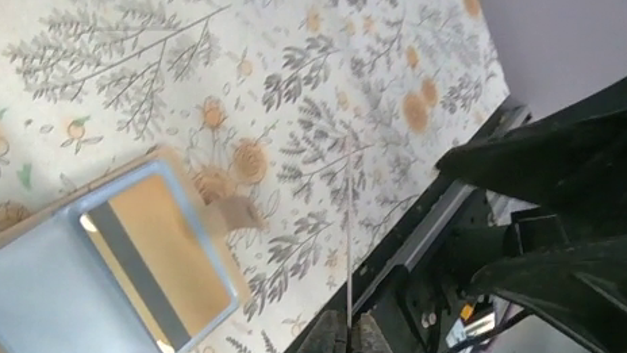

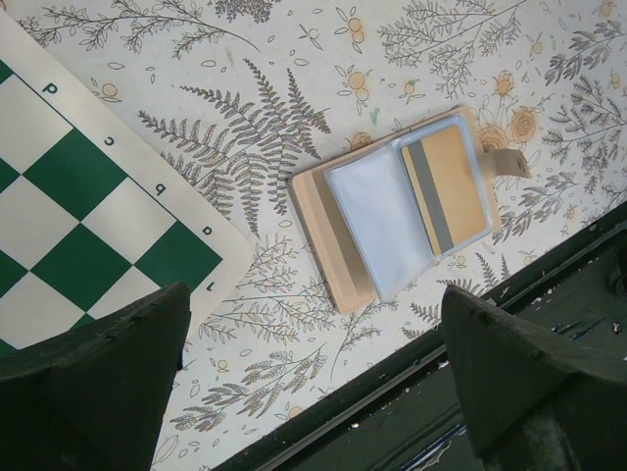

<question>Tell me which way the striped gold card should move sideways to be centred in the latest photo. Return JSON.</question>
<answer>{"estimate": "left"}</answer>
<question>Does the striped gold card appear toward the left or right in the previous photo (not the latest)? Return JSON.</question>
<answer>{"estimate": "left"}</answer>
